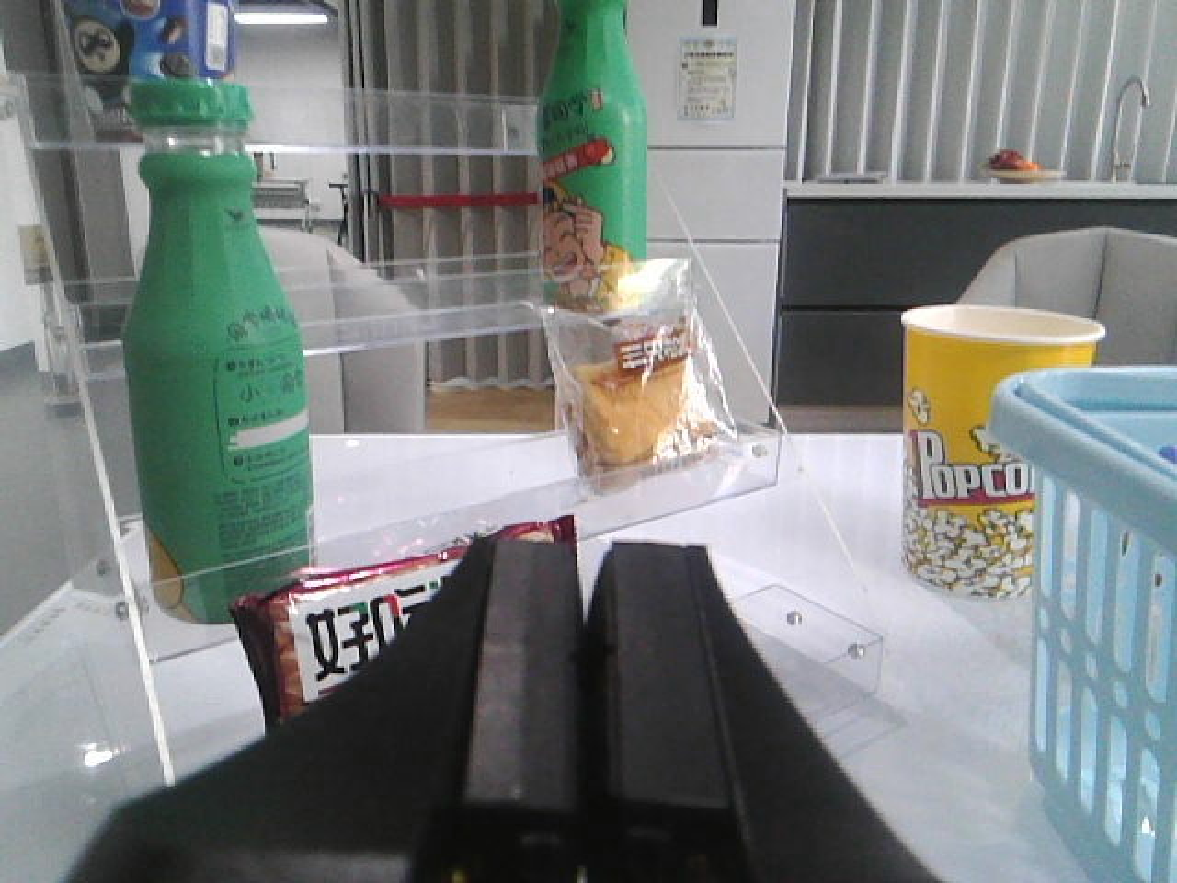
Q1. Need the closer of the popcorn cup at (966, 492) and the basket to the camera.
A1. The basket

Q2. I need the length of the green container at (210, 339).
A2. 7.4in

